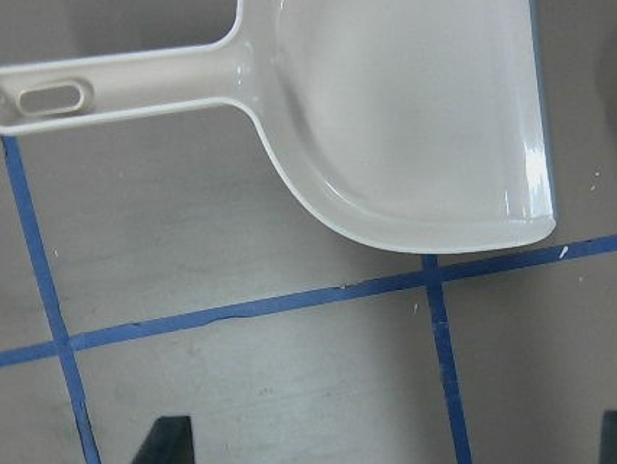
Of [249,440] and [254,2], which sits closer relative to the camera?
[254,2]

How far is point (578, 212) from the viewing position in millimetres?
403

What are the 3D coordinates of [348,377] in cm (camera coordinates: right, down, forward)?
(2.5, 9.3, 42.7)

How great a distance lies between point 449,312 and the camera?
1.369 ft

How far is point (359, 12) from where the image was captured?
1.291 feet

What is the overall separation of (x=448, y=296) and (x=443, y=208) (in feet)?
0.184

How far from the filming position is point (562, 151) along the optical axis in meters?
0.400

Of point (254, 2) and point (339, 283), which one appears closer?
point (254, 2)

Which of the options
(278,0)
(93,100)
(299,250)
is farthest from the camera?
(299,250)

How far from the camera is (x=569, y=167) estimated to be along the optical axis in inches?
15.76

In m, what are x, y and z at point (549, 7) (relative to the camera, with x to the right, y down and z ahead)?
(0.140, -0.130, 0.389)

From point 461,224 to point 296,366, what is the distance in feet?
0.448

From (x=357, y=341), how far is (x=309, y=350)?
31 mm

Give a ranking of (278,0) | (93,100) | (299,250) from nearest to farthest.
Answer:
(93,100) → (278,0) → (299,250)

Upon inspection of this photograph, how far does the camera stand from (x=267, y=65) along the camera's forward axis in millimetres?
377

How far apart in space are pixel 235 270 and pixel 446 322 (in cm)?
13.6

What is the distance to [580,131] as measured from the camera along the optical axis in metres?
0.397

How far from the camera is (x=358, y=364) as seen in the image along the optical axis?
1.396 feet

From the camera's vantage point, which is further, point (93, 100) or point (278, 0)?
point (278, 0)

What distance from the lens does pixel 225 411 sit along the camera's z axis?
1.429 feet

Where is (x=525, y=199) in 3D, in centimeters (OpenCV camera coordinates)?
(12.9, -1.9, 39.7)

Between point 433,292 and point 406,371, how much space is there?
5.4 cm
